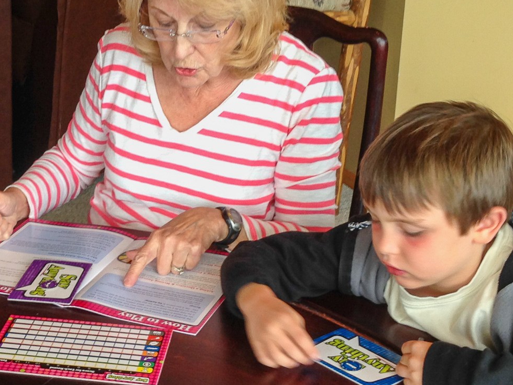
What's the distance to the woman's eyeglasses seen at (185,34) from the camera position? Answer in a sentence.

The distance from the camera to the woman's eyeglasses seen at (185,34) is 229 centimetres.

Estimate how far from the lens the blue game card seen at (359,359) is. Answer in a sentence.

Looking through the camera, the blue game card seen at (359,359) is about 188 centimetres away.

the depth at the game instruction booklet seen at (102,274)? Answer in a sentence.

From the viewpoint of this photo, the game instruction booklet seen at (102,274) is 210 centimetres away.

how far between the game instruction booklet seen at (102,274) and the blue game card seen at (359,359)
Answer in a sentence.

A straight line from the game instruction booklet seen at (102,274) to the blue game card seen at (359,359) would be 42 centimetres long.

